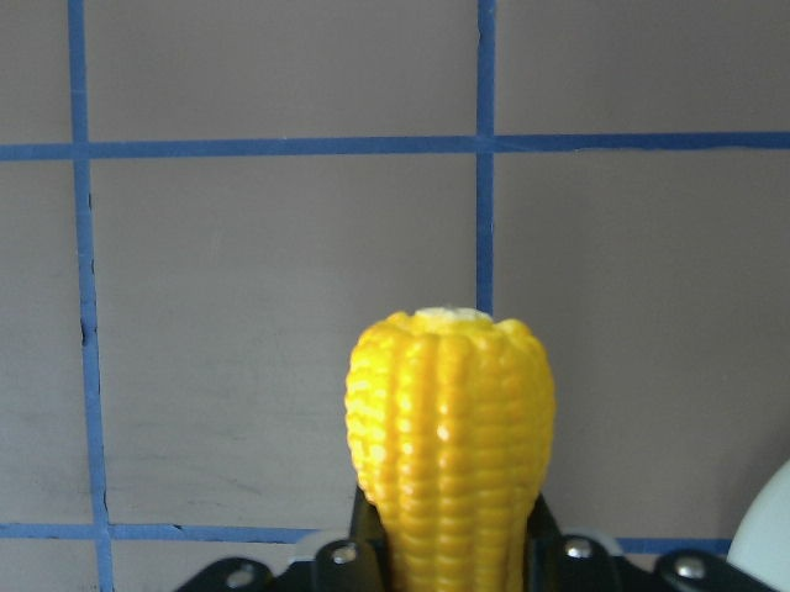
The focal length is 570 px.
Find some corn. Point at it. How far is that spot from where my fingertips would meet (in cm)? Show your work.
Where the fingertips would meet: pixel (442, 502), depth ≈ 16.0 cm
Corn: pixel (451, 389), depth ≈ 11.5 cm
Forward = object depth - fingertip depth = 11.5 - 16.0 = -4.5 cm
Right of the fingertips ≈ -0.2 cm
Down from the fingertips ≈ -3.9 cm
Total distance = √(forward² + right² + down²) = √((-4.5)² + (-0.2)² + (-3.9)²) = 6.0 cm
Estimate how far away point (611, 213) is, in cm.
32.5
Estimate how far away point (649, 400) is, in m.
0.333
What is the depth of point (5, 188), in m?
0.346
